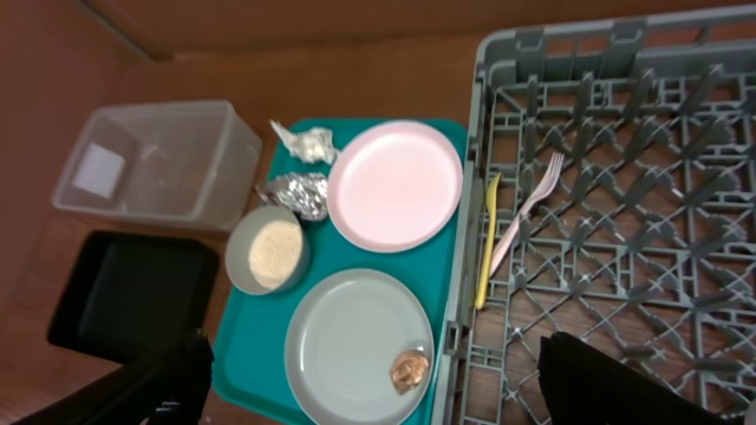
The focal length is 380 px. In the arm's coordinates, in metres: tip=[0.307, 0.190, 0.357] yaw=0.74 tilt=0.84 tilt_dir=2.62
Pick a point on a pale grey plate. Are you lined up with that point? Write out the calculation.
Pale grey plate: pixel (360, 319)
Spot straight below the gripper: (481, 353)
Error right in the image ≈ -0.141 m
Error up in the image ≈ 0.040 m
Image right, in the arm's axes = (cos(yaw), sin(yaw)) = (cos(0.74), sin(0.74)) = (0.738, 0.674)
Image up, in the arm's axes = (-sin(yaw), cos(yaw)) = (-0.674, 0.738)
Move = error right × image right + error up × image up = -0.141 × (0.738, 0.674) + 0.040 × (-0.674, 0.738) = (-0.131, -0.066) m
Target = tip + move = (0.307, 0.190) + (-0.131, -0.066) = (0.176, 0.124) m
Distance to move = √((-0.131)² + (-0.066)²) = 0.147 m
Lined up (within 0.02 m)? 0.147 ≥ 0.02, so no
